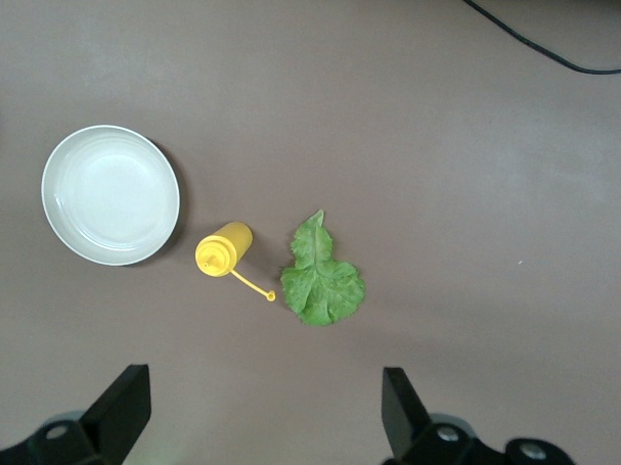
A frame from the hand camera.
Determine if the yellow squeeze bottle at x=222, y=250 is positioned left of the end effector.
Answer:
Yes
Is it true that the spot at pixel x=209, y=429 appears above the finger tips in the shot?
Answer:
No.
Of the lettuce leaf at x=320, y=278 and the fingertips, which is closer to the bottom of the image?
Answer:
The fingertips are closer to the bottom edge than the lettuce leaf at x=320, y=278.
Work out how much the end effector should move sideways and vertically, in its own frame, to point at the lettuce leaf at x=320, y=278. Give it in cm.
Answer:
Move 5.0 centimetres to the right and 5.4 centimetres down.
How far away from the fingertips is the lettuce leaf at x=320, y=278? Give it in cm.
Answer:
I'd put it at 41.4 centimetres.
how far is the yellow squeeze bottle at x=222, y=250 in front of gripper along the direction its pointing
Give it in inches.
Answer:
Roughly 10.8 inches ahead of the tips.
